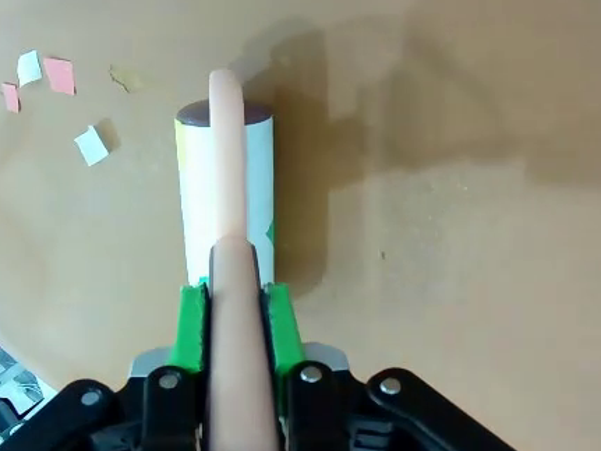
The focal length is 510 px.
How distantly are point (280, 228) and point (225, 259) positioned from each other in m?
0.09

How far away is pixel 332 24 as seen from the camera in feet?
0.63

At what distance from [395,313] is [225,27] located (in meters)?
0.15

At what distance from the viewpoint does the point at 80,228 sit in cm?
35.7

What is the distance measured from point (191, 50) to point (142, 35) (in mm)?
36

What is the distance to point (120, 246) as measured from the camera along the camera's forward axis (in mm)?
337

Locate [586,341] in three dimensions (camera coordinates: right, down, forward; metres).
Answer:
(0.121, 0.049, 0.187)

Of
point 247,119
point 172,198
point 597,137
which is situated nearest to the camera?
point 597,137

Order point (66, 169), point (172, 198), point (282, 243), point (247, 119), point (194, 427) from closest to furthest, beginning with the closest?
1. point (194, 427)
2. point (247, 119)
3. point (282, 243)
4. point (172, 198)
5. point (66, 169)

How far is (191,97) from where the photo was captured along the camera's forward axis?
24.7 cm

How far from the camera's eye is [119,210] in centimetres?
31.9

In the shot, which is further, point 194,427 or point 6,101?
point 6,101

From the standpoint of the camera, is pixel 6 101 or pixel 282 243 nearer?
pixel 282 243

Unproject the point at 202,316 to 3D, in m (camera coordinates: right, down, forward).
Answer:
(-0.028, 0.026, 0.142)

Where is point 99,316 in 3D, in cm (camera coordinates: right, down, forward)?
(-16.7, 7.8, 39.7)

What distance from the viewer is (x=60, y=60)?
293 mm

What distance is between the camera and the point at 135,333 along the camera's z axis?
37.3 cm

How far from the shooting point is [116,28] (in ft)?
0.84

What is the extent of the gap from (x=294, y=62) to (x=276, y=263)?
0.340 feet

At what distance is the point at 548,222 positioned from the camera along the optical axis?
0.18m

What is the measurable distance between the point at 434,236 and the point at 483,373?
0.237 ft

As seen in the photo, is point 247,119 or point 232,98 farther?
point 247,119

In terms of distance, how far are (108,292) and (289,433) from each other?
12.18 inches
